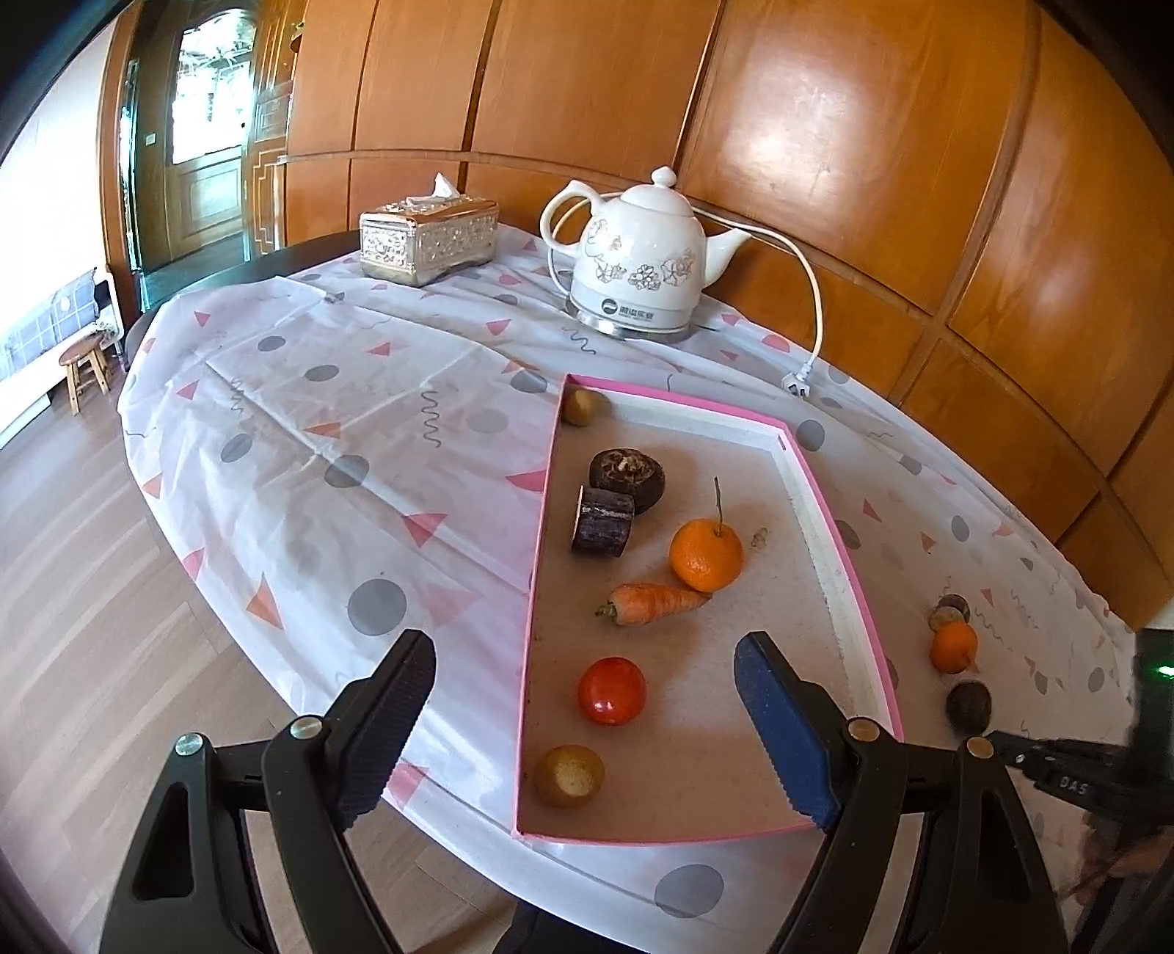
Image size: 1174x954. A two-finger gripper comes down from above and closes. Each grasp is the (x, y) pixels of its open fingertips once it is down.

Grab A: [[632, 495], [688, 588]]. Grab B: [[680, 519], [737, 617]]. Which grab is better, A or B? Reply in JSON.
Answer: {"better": "B", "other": "slips"}

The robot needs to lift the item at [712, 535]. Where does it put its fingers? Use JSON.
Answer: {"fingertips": [[649, 537], [737, 610]]}

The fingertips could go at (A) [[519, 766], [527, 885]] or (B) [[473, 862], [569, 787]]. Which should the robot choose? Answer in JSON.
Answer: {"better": "B", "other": "finger_hits_object"}

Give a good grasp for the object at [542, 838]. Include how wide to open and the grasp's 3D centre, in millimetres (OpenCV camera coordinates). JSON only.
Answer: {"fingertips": [[563, 871], [584, 817]], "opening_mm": 25, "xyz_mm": [-4, 127, 139]}

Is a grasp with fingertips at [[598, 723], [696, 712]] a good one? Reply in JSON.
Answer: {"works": false, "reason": "finger_hits_object"}

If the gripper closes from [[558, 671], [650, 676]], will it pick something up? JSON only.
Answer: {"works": true}

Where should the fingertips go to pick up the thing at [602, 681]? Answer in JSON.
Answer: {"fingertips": [[560, 669], [656, 730]]}

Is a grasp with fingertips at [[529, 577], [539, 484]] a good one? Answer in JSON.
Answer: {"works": false, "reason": "misses"}

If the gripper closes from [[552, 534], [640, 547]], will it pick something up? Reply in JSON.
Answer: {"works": true}

